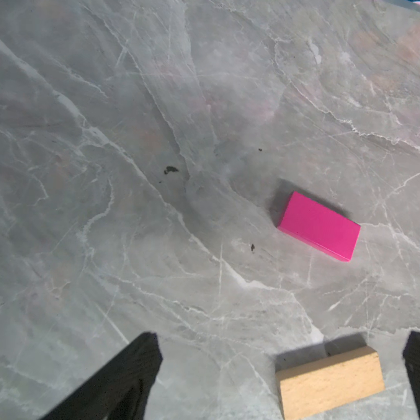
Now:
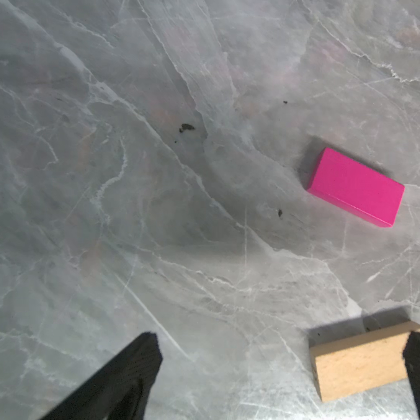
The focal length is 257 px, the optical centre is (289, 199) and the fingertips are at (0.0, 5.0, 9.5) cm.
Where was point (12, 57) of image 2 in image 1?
[11, 102]
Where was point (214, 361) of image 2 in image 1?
[187, 387]
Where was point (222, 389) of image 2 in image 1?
[193, 414]
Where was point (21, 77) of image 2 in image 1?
[18, 120]
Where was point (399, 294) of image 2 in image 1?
[357, 321]
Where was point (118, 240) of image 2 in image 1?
[100, 272]
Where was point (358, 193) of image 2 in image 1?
[321, 231]
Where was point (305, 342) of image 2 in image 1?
[272, 367]
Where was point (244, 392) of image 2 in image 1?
[213, 417]
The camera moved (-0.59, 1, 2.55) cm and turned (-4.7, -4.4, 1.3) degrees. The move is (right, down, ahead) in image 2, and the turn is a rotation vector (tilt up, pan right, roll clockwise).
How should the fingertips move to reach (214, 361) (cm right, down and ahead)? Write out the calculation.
In image 1: (187, 387)
Lens distortion: small
With the camera's turn undone = (187, 387) rotated by (4.7, 4.4, -1.3) degrees = (218, 354)
Parallax in y = 354 - 361 = -7 px, too small to triangulate
Estimated depth: about 15.7 cm
Right of the camera: about -4.5 cm
Down from the camera: about 9.2 cm
Offset = (right, down, depth) - fingertips = (-4.5, 9.2, 15.7) - (0.0, 5.0, 9.5) = (-4.5, 4.2, 6.2) cm
Between the fingers? no
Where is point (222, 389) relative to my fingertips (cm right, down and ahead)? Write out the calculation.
In image 1: (193, 414)
Lens distortion: small, but non-square pixels can throw off triangulation
Estimated depth: about 15.6 cm
Right of the camera: about -4.0 cm
Down from the camera: about 10.8 cm
Offset = (right, down, depth) - fingertips = (-4.0, 10.8, 15.6) - (0.0, 5.0, 9.5) = (-4.0, 5.8, 6.1) cm
Between the fingers? no
